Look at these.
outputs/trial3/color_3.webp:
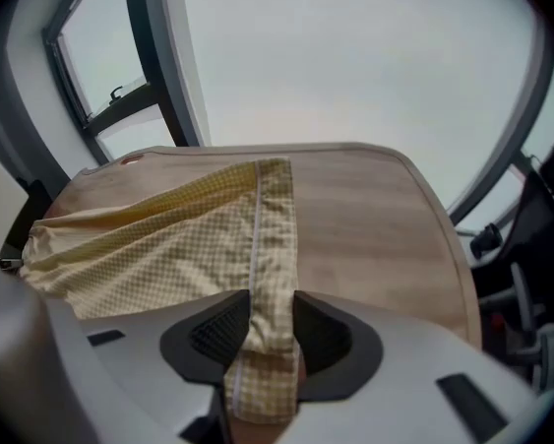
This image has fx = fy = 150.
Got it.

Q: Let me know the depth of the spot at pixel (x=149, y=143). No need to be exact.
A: 0.61m
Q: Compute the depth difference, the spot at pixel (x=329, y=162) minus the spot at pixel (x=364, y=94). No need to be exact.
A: -0.16m
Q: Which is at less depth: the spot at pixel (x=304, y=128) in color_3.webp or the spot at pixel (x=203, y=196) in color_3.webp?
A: the spot at pixel (x=203, y=196) in color_3.webp
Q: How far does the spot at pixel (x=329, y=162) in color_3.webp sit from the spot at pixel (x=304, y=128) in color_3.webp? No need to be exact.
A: 0.42m
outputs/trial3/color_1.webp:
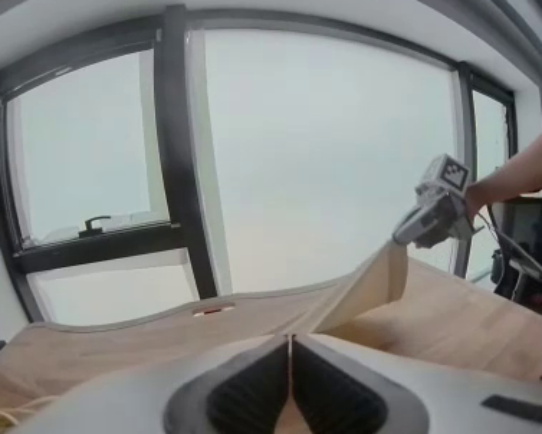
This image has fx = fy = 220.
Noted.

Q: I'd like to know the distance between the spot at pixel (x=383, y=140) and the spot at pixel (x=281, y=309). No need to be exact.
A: 0.95m
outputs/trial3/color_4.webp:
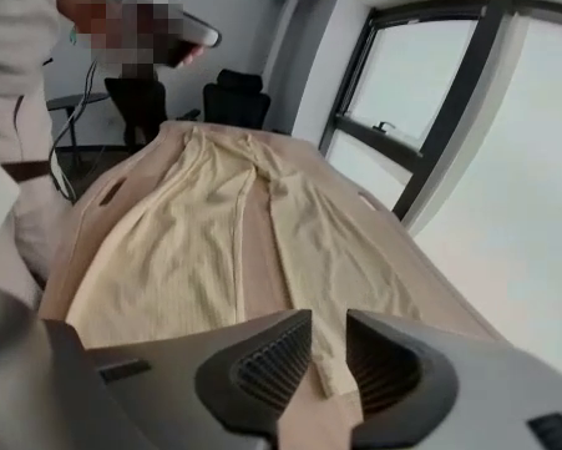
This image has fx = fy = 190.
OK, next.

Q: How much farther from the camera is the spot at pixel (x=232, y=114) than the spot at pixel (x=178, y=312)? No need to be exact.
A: 1.11m
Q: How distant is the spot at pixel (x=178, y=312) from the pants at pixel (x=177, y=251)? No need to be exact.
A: 0.09m
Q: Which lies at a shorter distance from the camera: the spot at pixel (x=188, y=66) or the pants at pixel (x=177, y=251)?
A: the pants at pixel (x=177, y=251)
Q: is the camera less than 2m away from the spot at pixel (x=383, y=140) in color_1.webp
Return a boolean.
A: true
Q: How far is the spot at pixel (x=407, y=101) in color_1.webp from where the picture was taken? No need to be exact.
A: 0.98m
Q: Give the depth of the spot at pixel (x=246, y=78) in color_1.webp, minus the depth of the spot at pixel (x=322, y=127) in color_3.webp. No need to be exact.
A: 0.31m
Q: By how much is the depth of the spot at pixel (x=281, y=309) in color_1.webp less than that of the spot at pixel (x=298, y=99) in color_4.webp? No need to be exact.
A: 0.67m
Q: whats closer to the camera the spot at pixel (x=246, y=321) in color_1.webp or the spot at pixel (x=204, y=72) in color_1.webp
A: the spot at pixel (x=246, y=321) in color_1.webp
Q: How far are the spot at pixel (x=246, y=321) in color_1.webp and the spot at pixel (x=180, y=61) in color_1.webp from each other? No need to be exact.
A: 0.88m
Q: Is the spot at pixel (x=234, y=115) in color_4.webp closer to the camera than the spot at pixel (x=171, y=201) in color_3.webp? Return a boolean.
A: false
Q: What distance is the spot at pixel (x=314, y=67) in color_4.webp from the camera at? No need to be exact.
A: 1.01m
